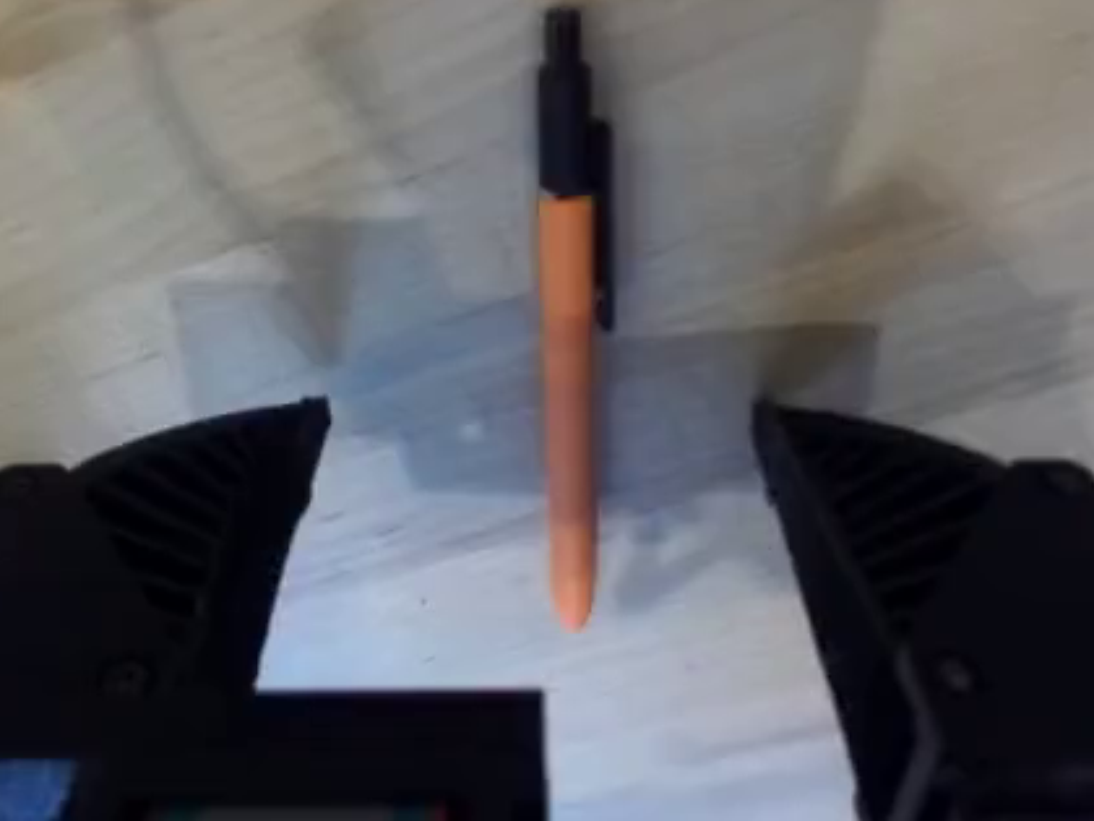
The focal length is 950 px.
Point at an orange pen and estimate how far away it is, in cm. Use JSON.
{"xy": [574, 212], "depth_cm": 17.9}
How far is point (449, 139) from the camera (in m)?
0.18
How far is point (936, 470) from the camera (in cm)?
15.5
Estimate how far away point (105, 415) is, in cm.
21.9
